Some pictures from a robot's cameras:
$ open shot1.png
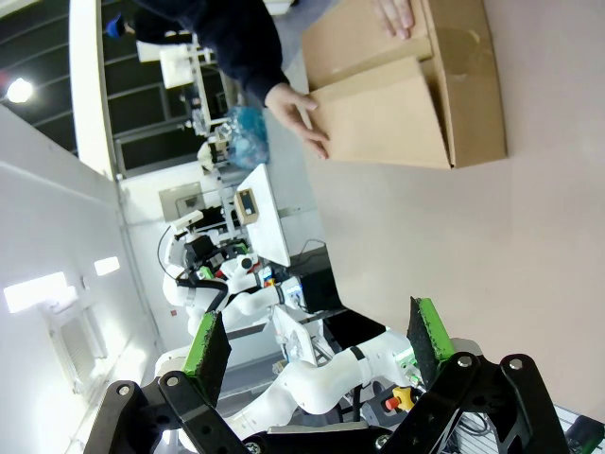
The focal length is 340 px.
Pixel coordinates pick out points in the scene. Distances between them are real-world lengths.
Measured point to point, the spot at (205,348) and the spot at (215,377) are 16 mm apart.
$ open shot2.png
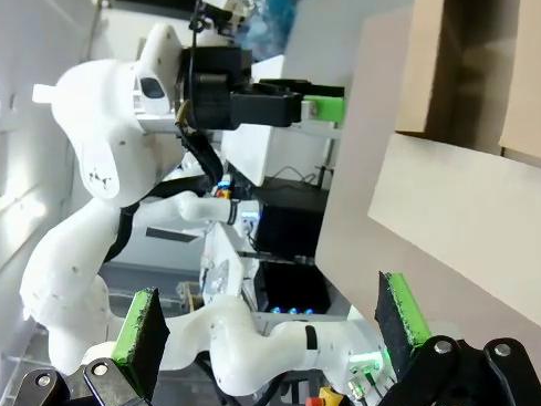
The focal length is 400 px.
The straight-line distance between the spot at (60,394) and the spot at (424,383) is 93 mm.
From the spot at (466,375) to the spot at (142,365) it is 95 mm.
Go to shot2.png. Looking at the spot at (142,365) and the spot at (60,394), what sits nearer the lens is the spot at (60,394).
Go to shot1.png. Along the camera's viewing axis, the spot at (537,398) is 72 mm out.
